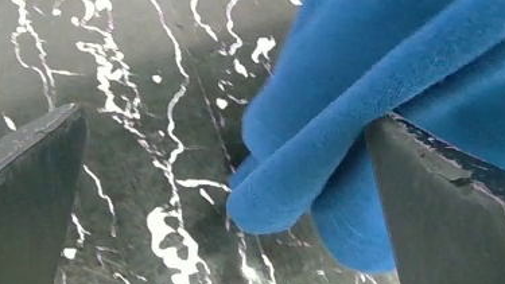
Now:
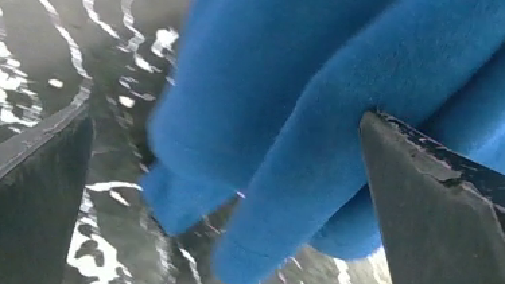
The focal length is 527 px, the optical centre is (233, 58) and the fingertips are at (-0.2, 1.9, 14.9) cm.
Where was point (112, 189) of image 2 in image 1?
[200, 186]
